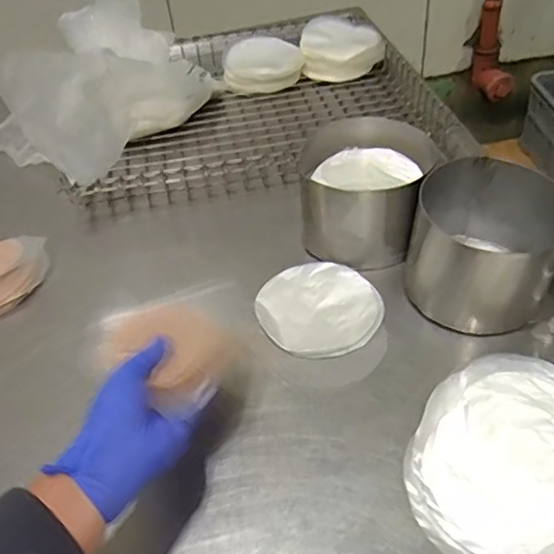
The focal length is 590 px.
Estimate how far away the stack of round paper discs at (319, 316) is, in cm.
60.4
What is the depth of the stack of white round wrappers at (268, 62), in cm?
98.7
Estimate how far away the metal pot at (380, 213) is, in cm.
65.3
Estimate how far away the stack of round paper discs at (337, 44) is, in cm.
100.5
